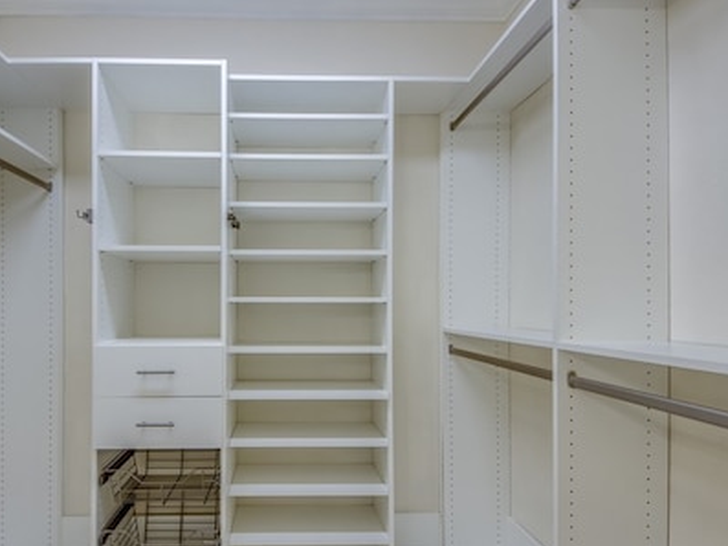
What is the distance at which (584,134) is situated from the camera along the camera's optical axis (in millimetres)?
1382

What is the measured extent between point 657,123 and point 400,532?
181cm

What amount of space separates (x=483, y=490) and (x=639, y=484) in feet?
3.02

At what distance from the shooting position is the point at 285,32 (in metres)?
2.14

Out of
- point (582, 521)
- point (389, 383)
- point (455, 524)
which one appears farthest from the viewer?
point (455, 524)

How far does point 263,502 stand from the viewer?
2010 mm

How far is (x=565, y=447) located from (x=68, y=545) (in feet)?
6.68

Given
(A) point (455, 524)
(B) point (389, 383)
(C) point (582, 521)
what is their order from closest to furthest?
(C) point (582, 521) < (B) point (389, 383) < (A) point (455, 524)

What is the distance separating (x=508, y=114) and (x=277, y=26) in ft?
3.69

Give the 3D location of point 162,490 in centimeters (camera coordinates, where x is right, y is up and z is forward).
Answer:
(-83, -89, 172)

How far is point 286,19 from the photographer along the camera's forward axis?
214 cm

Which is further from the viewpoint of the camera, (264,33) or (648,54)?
(264,33)

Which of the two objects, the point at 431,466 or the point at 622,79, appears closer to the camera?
the point at 622,79

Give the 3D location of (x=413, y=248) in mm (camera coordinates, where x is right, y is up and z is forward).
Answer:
(204, 107, 2215)

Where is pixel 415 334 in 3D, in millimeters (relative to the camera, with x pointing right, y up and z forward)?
(213, -292, 2183)

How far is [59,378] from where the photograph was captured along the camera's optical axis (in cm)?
185

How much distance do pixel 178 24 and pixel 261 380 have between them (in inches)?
65.8

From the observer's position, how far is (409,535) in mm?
2077

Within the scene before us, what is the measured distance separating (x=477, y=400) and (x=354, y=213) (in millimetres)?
1009

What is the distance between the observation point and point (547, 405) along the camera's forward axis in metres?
1.88

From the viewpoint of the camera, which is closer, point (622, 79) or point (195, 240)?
point (622, 79)

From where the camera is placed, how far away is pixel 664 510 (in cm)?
136

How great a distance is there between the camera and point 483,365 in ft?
7.05
